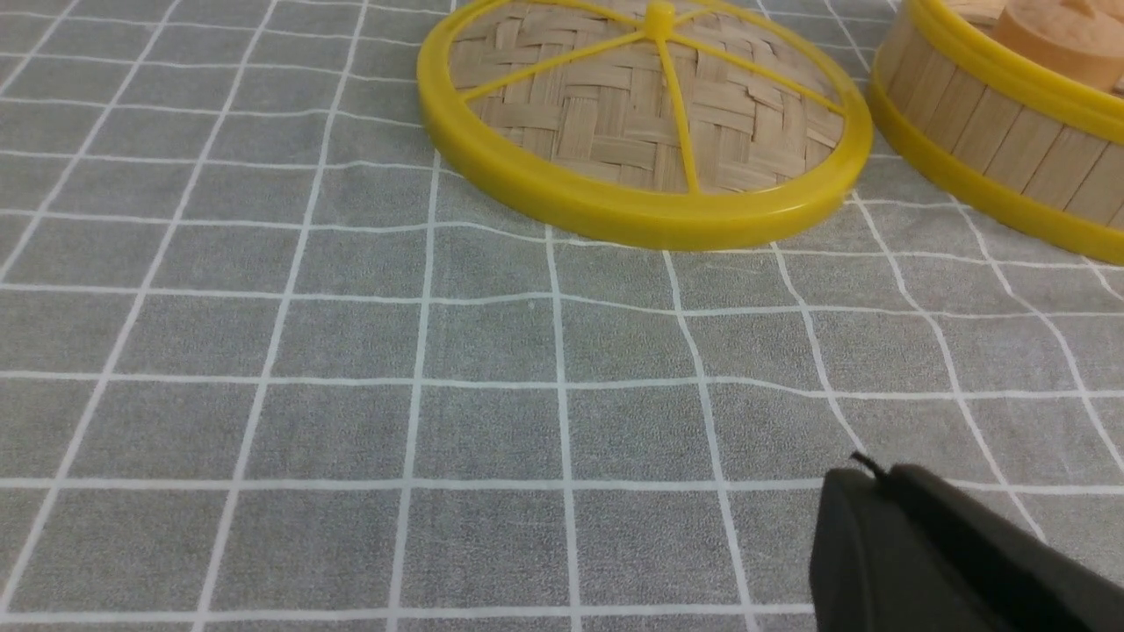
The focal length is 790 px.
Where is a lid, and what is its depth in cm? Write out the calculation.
Pixel: (661, 97)
Endpoints: (427, 123), (869, 123)
Size in the image = 869 - 427 = 442 px
Real size: about 20.9 cm
Distance = focal length * real size / size in the image = 790 * 20.9 / 442 = 37.4 cm
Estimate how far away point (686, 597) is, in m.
0.215
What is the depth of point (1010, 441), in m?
0.268
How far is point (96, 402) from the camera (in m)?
0.237
